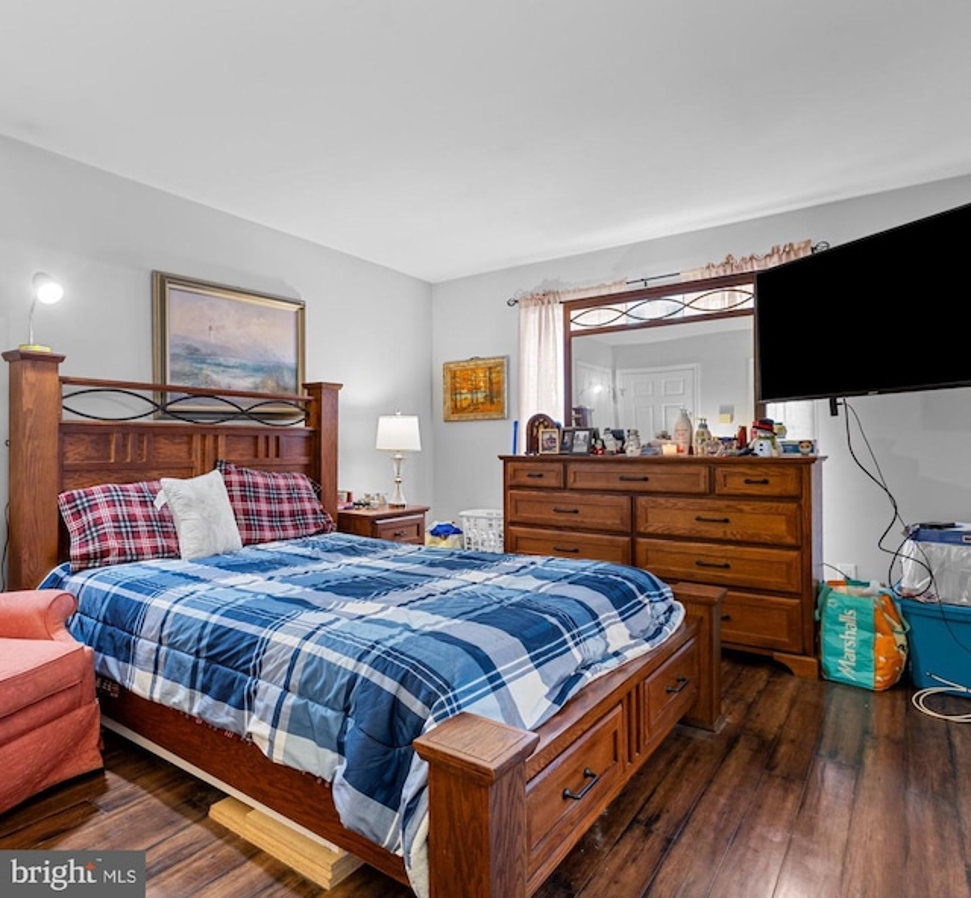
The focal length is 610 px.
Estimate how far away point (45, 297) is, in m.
2.828
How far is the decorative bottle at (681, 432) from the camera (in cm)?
365.4
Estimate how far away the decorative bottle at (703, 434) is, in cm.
350.4
